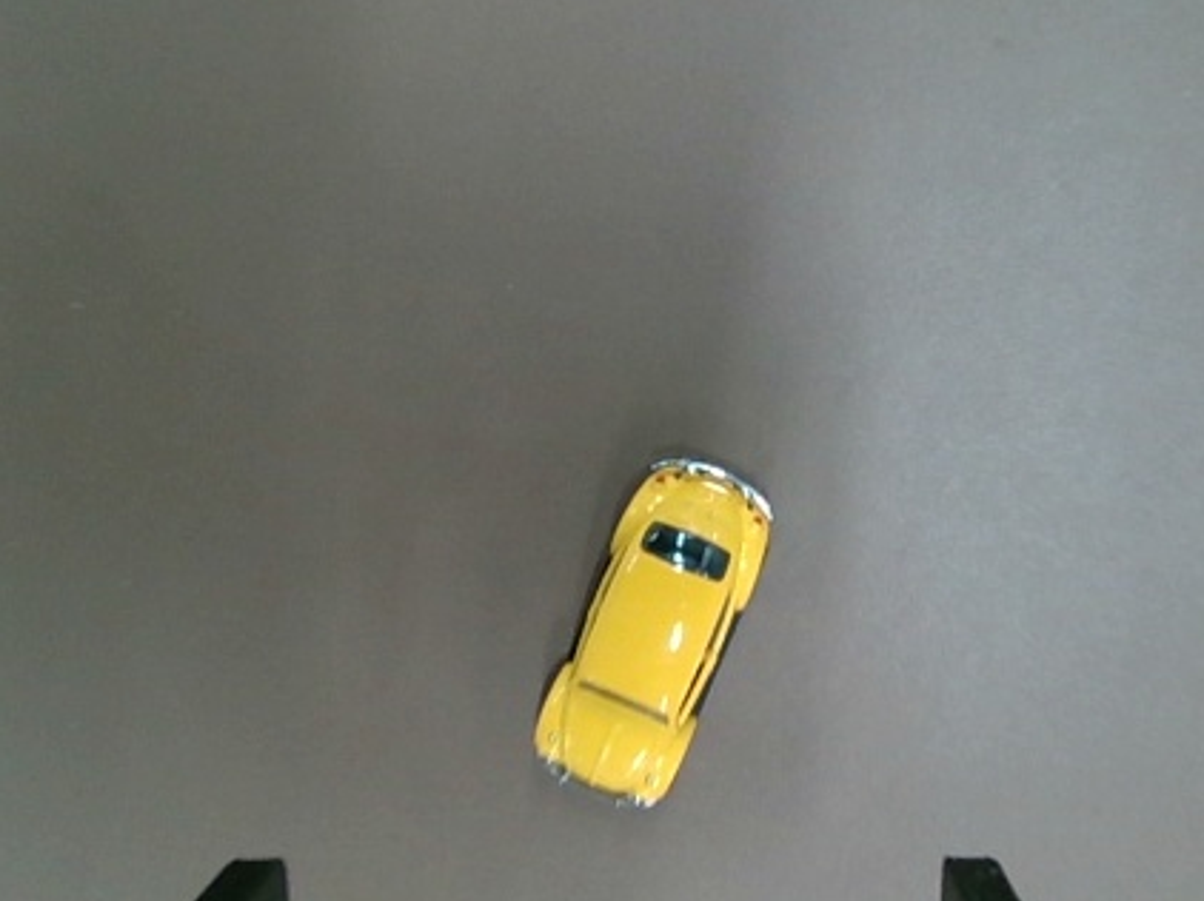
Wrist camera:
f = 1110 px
Prompt: How long is the yellow beetle car seen at 689,548 in reality?
Response: 11 centimeters.

Prompt: Planning a pinch grasp on the yellow beetle car seen at 689,548: how wide is it?
Response: 4 centimeters.

